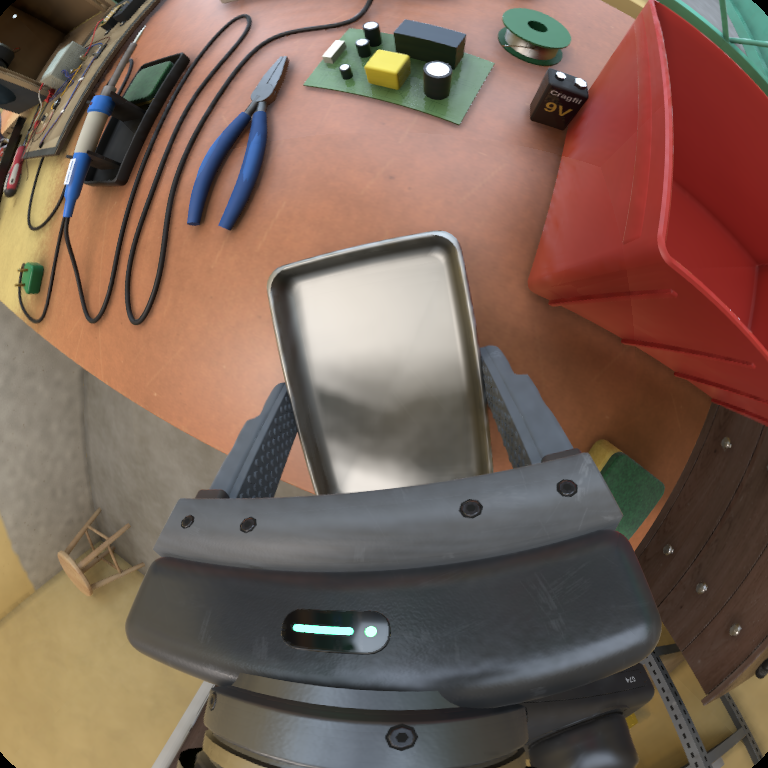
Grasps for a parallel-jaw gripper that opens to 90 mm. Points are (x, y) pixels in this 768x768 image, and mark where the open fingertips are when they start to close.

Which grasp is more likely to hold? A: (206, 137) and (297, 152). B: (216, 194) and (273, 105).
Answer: A

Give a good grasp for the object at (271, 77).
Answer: [[206, 144], [289, 154]]

